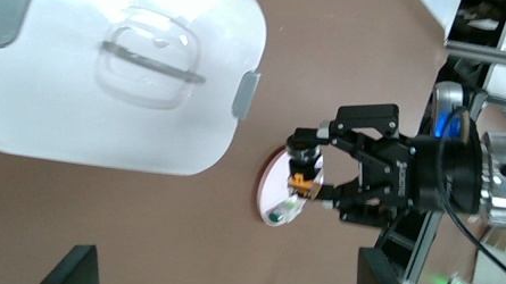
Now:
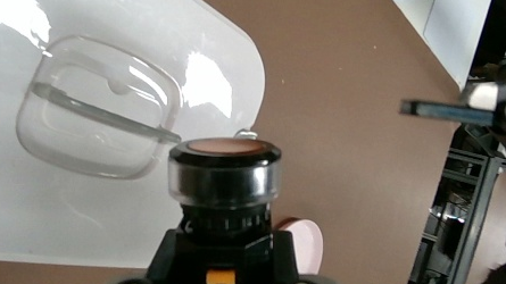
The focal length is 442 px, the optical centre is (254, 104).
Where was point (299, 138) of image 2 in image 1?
[295, 77]
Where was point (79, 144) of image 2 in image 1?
[134, 84]
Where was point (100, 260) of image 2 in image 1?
[150, 166]
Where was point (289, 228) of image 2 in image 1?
[286, 153]
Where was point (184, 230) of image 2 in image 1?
moved
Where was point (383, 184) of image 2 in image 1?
hidden
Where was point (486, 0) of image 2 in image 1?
out of view
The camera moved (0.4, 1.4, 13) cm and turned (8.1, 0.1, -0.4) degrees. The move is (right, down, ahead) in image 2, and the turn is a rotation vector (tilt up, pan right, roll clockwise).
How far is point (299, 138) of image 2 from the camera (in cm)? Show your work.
Same point in image 1: (295, 77)
Lens distortion: small
Without the rotation = (295, 77) rotated by (-8.1, -0.1, 0.4) degrees = (294, 140)
Disparity in x = 294 - 299 = -5 px, too small to triangulate
Depth ≈ 76.1 cm
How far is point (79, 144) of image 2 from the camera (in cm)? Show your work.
Same point in image 1: (134, 84)
Lens distortion: small
Without the rotation = (134, 84) rotated by (-8.1, -0.1, 0.4) degrees = (133, 146)
Disparity in x = 133 - 79 = 54 px
Pixels from centre = 133 - 254 = -121 px
Depth = (focal length × move right - pixels from centre × move ahead) / disparity = (442 × 0.4 - (-121) × 13) / 54 = (176.8 - (-1573)) / 54 = 1749.8 / 54 = 32.4 cm
